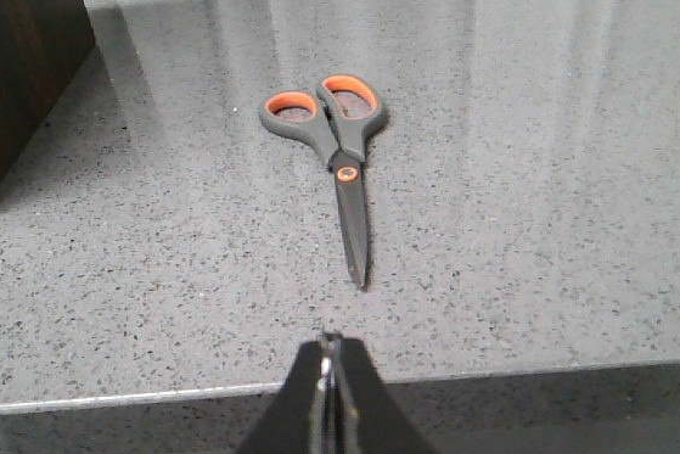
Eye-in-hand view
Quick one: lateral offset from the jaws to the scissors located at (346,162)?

10 millimetres right.

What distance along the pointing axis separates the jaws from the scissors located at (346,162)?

Approx. 228 millimetres.

